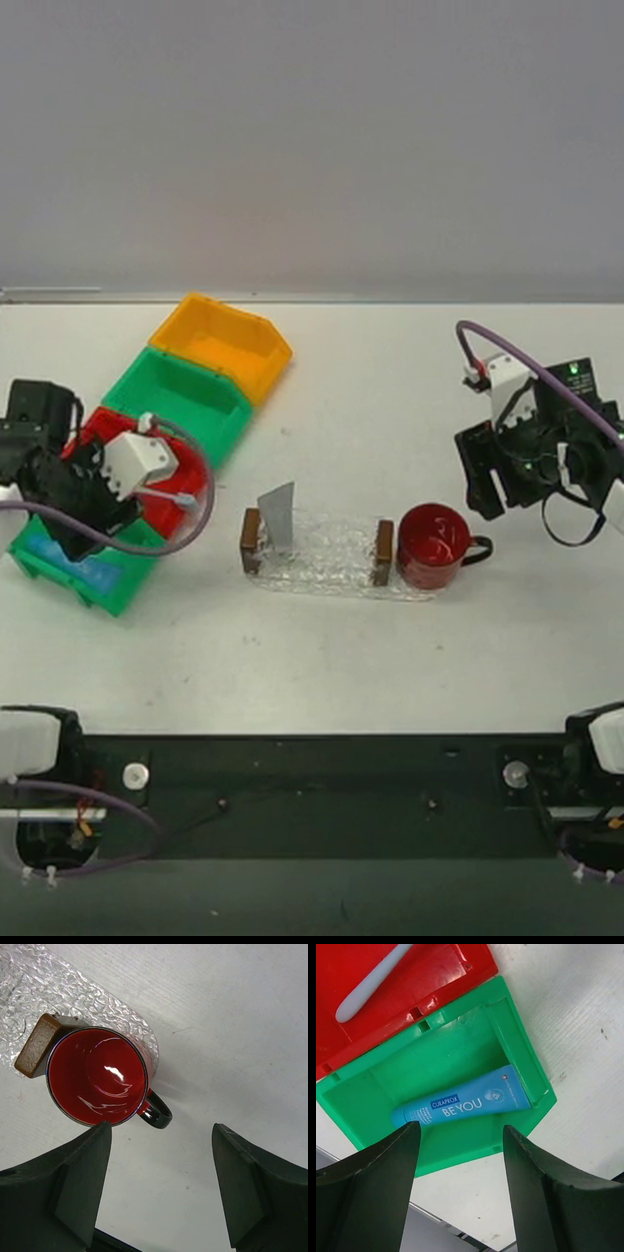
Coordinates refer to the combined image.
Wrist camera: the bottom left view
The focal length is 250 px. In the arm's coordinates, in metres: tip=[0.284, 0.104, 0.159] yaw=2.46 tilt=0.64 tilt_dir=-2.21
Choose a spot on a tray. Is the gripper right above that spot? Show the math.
Tray: pixel (0, 995)
Where the gripper would land: (167, 1083)
Error right in the picture ≈ -0.190 m
Error up in the picture ≈ 0.099 m
Picture right, in the arm's axes = (cos(yaw), sin(yaw)) = (cos(2.46), sin(2.46)) = (-0.777, 0.630)
Picture up, in the arm's axes = (-sin(yaw), cos(yaw)) = (-0.630, -0.777)
Move = error right × picture right + error up × picture up = -0.190 × (-0.777, 0.630) + 0.099 × (-0.630, -0.777) = (0.085, -0.197) m
Goal = tip + move = (0.284, 0.104) + (0.085, -0.197) = (0.369, -0.093) m
Distance to move = √(0.085² + (-0.197)²) = 0.215 m
Lined up (within 0.02 m)? 0.215 ≥ 0.02, so no
